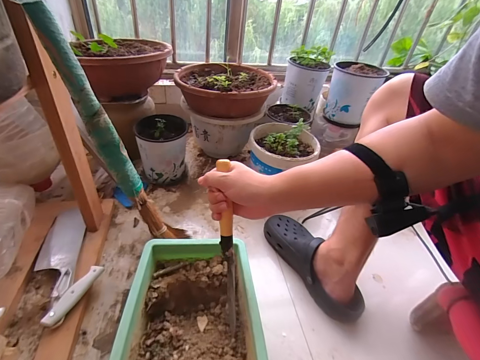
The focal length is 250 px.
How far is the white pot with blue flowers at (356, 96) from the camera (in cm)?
83.1
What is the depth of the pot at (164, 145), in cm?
78.2
